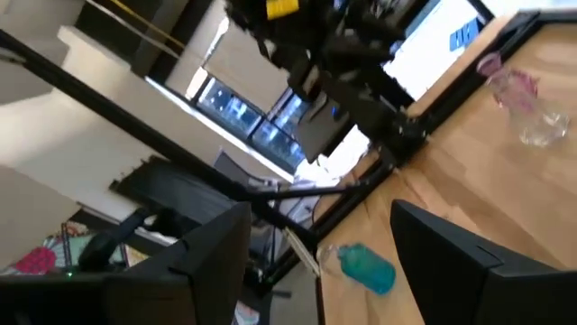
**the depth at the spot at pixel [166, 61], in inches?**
134 in

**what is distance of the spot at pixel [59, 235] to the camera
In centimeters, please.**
191 cm

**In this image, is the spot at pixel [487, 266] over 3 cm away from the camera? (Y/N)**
Y

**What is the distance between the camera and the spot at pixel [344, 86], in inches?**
27 in

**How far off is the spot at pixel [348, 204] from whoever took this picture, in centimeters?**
79 cm

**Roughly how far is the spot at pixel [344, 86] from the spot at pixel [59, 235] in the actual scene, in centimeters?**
217 cm

